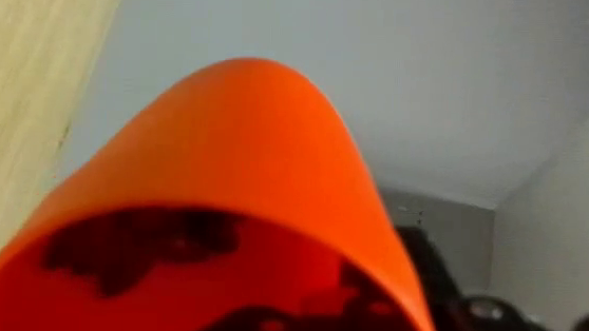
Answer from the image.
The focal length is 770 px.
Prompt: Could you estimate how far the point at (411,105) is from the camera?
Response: 110.3cm

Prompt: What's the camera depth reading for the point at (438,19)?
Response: 118.0cm

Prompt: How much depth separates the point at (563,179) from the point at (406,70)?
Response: 25.3cm

